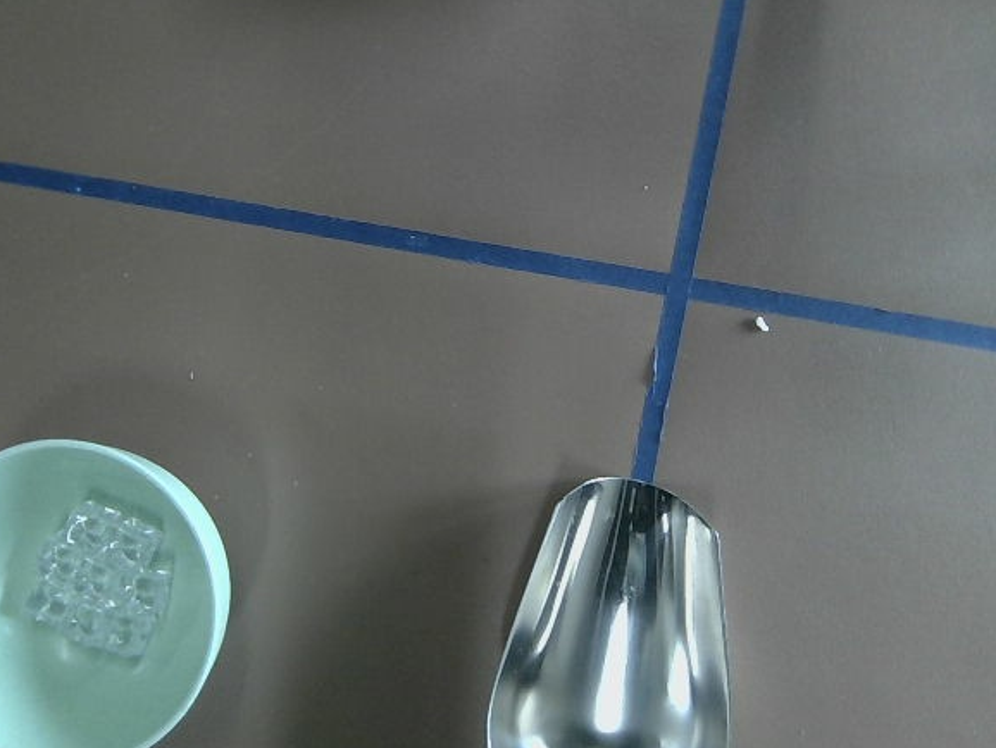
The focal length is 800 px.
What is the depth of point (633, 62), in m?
0.360
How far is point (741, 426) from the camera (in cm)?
35.5
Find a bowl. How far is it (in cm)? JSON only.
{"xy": [54, 702], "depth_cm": 35.1}
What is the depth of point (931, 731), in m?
0.347
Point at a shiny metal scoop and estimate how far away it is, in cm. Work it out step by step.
Position in the image: (612, 688)
Edges: (512, 629), (724, 629)
Apparent span = 724 - 512 = 212 px
Actual span ~ 9.2 cm
Depth = focal length * actual span / apparent span = 800 * 9.2 / 212 = 34.7 cm
